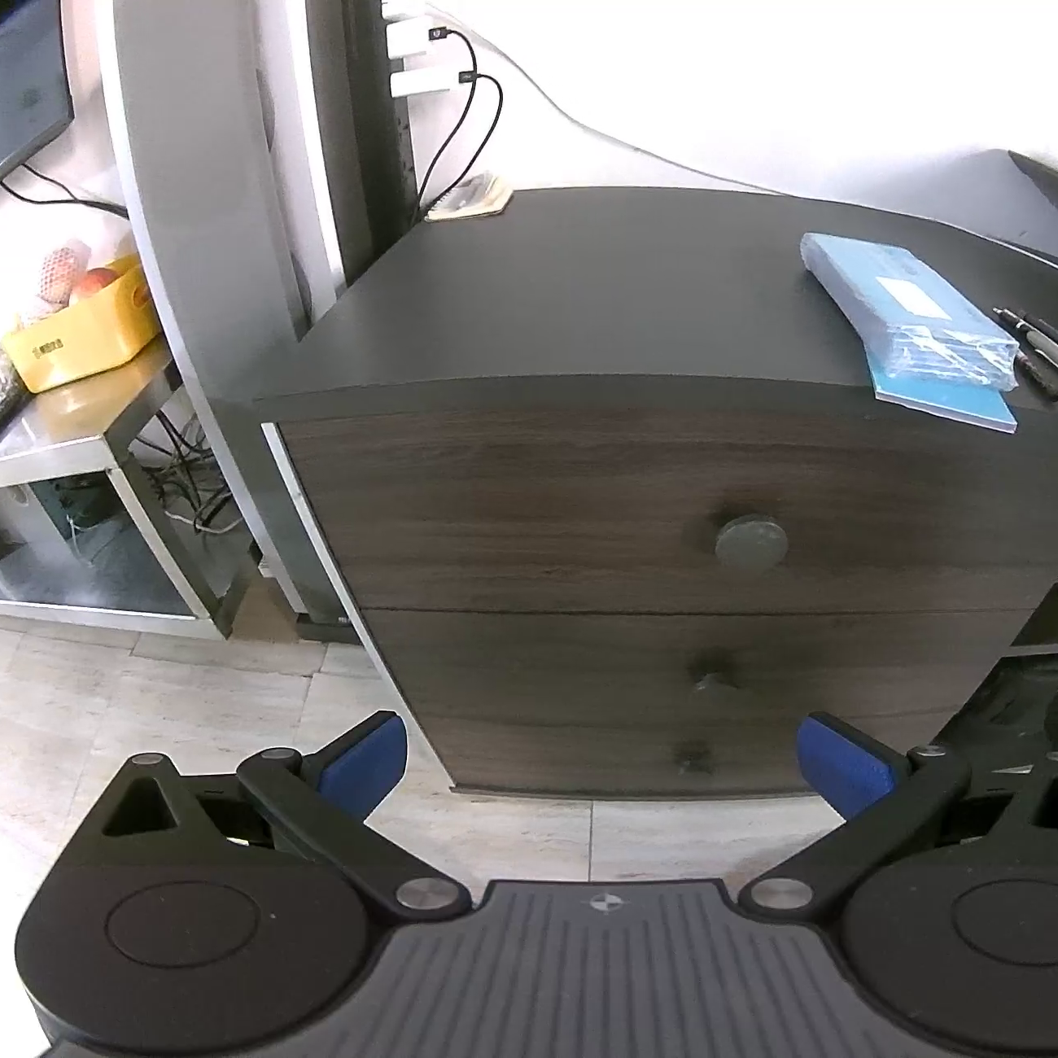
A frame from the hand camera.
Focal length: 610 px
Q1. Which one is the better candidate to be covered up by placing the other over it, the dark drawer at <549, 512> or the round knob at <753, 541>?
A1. The round knob.

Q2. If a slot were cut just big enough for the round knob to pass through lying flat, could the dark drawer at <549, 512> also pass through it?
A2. No.

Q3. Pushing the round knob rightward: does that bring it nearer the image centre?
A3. No.

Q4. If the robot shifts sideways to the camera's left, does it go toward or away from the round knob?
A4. Away from.

